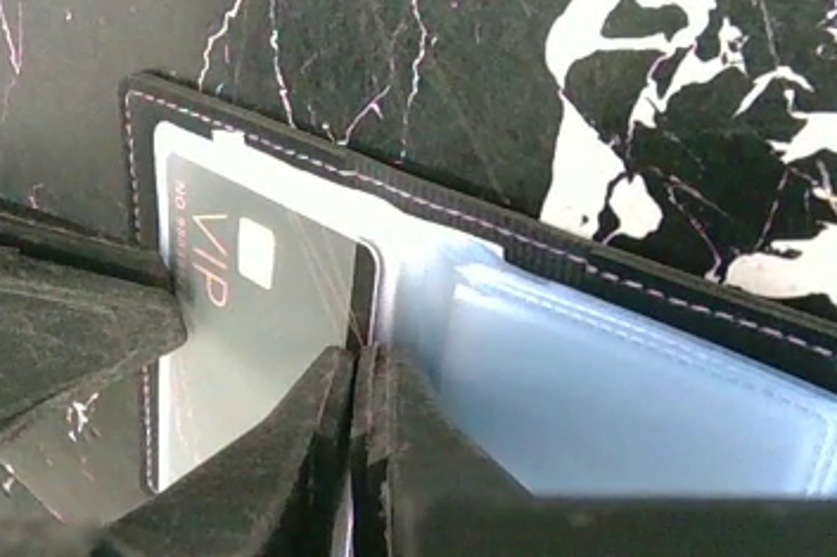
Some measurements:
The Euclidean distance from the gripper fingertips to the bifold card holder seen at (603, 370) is 4.1 cm.
